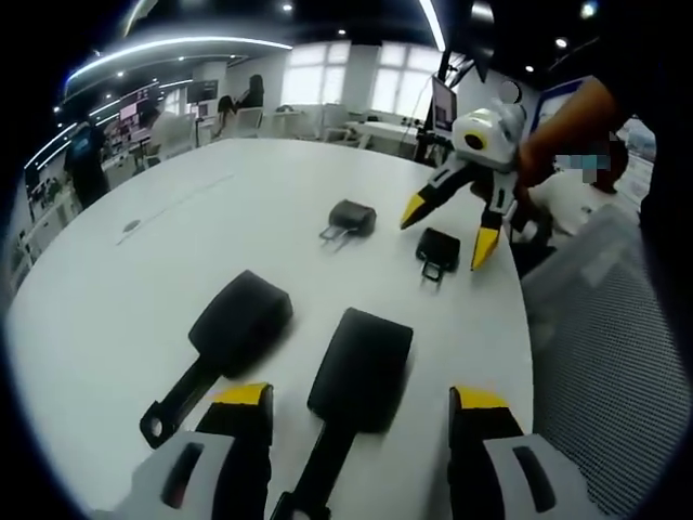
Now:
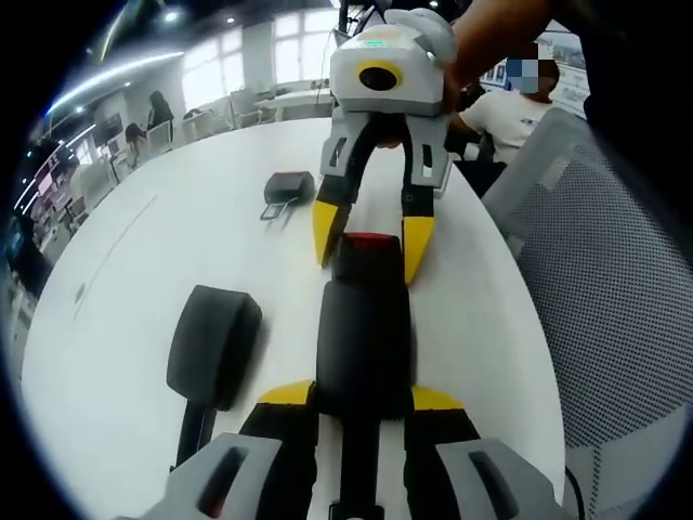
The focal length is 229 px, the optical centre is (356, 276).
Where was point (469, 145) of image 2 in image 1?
[529, 223]
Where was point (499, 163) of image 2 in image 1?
[551, 247]
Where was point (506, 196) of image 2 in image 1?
[543, 282]
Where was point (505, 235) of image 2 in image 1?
[531, 319]
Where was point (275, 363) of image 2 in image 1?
[288, 357]
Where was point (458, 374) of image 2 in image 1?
[438, 425]
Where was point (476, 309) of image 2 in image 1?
[477, 376]
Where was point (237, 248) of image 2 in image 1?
[291, 253]
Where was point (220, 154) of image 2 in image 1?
[301, 161]
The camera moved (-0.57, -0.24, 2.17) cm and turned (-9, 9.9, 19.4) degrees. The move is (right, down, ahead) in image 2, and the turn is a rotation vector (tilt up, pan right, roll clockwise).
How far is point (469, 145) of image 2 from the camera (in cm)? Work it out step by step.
In image 1: (529, 223)
Lens distortion: too large to triangulate
Depth by eye ≈ 79.1 cm
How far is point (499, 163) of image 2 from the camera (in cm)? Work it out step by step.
In image 1: (551, 247)
Lens distortion: too large to triangulate
Depth by eye ≈ 73.0 cm
